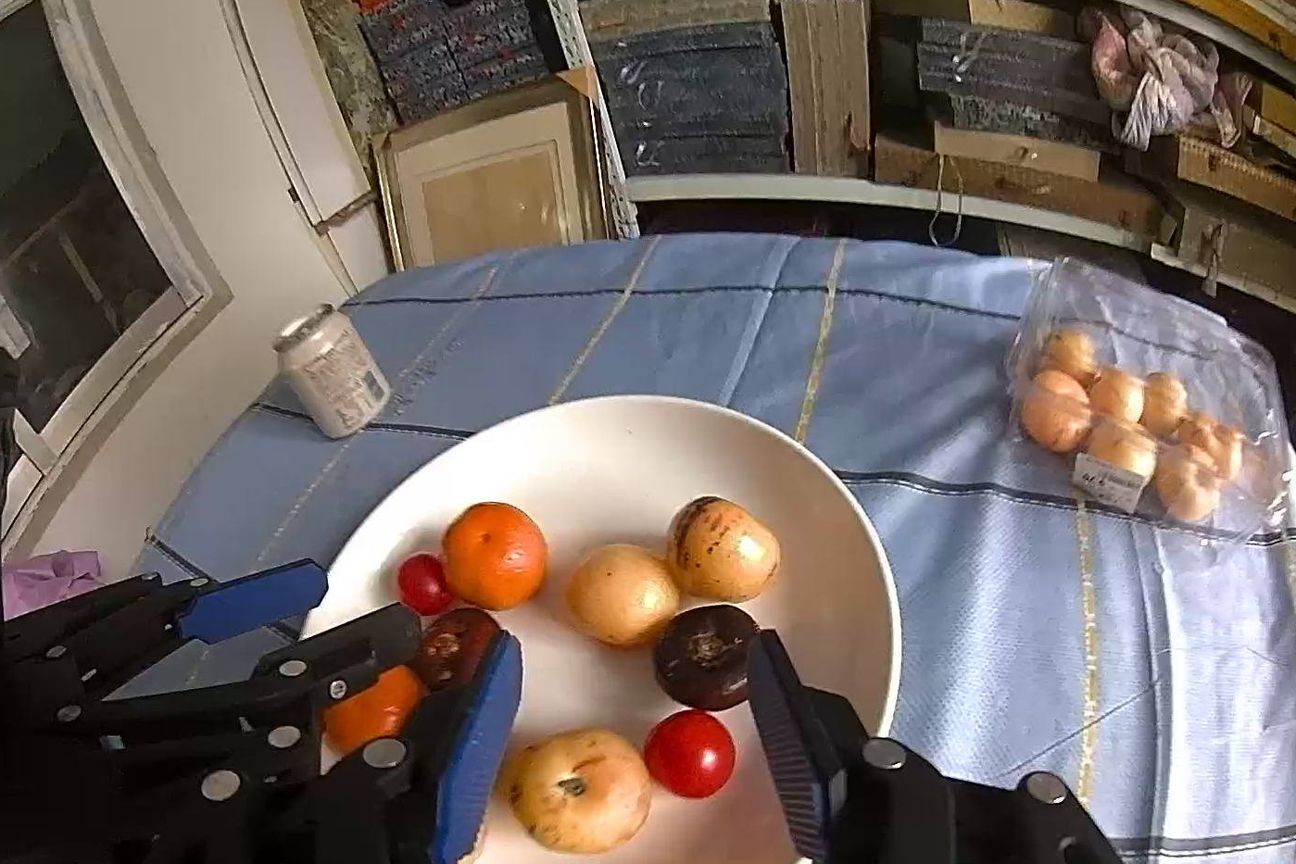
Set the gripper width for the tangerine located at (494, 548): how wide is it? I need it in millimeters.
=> Probably around 45 mm.
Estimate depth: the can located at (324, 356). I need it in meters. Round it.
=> 0.34 m from the camera.
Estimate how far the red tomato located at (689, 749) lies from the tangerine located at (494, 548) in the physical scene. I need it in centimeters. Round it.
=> Around 11 cm, point to point.
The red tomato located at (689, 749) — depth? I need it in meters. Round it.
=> About 0.17 m from the camera.
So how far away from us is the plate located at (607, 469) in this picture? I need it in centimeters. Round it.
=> Around 29 cm.
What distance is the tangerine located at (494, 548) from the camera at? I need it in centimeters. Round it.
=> It's about 23 cm away.
